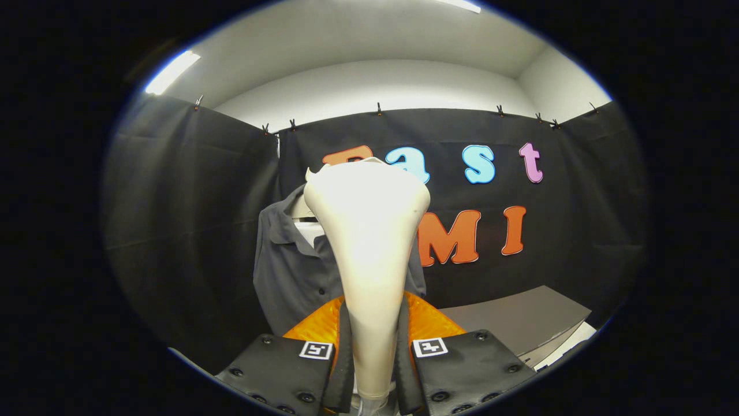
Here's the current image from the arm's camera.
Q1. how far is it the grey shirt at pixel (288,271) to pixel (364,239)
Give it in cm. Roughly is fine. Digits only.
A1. 40

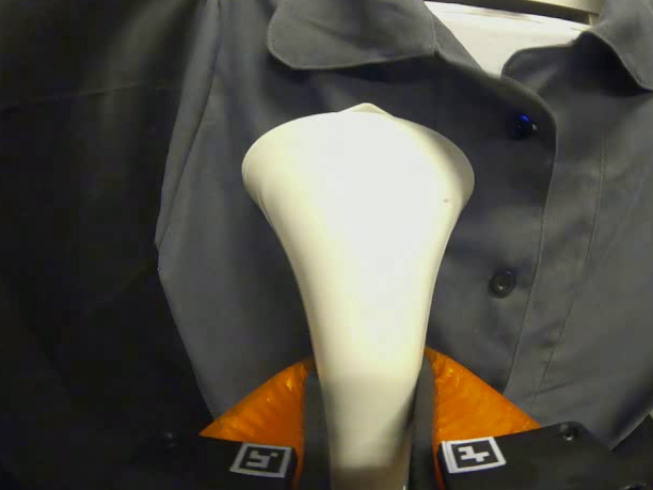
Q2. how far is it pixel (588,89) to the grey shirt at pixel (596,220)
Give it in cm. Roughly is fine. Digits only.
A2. 9

